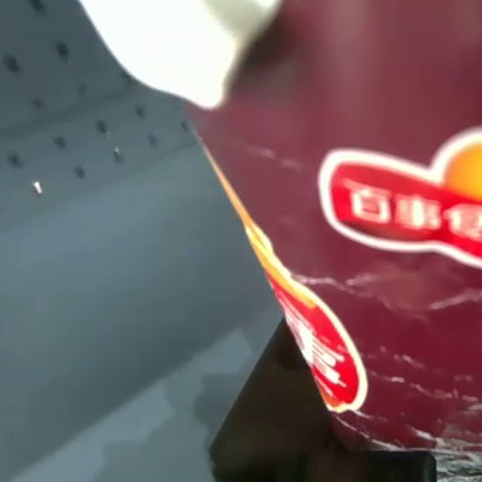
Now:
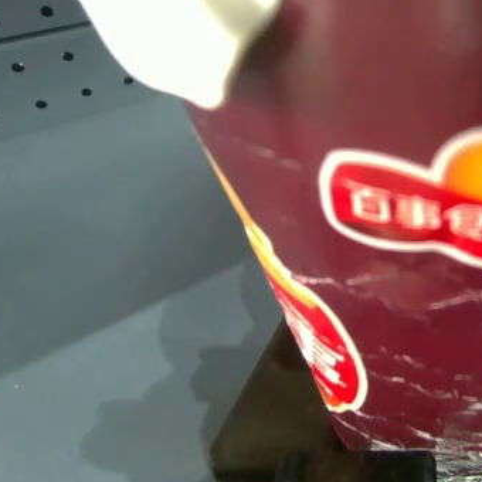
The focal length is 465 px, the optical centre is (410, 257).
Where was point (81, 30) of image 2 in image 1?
[35, 133]
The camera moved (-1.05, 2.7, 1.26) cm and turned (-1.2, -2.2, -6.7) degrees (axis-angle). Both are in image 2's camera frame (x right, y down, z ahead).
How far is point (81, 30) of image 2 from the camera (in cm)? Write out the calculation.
In image 1: (35, 133)
Lens distortion: too large to triangulate
Estimated depth ≈ 26.0 cm
